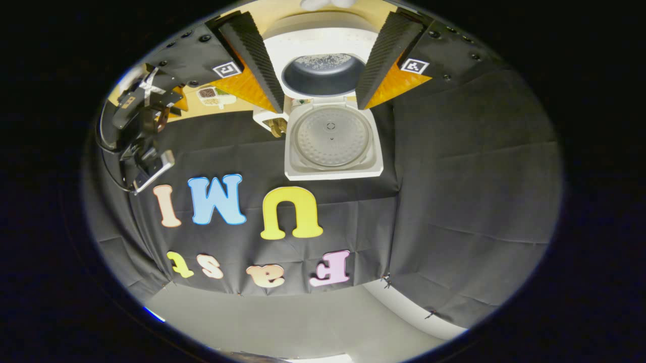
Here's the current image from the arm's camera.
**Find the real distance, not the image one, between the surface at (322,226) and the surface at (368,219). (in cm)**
31.4 centimetres

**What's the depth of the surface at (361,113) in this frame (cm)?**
44.7 centimetres

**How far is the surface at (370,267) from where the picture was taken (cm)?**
107.2 centimetres

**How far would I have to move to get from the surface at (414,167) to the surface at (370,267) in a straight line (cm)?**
92.8 centimetres

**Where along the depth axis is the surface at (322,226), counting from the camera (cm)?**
94.9 centimetres

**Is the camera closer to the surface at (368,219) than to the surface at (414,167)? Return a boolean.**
False

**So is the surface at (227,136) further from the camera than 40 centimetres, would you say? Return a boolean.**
True

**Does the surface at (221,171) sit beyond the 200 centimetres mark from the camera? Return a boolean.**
False

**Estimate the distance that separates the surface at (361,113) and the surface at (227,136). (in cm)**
76.2 centimetres

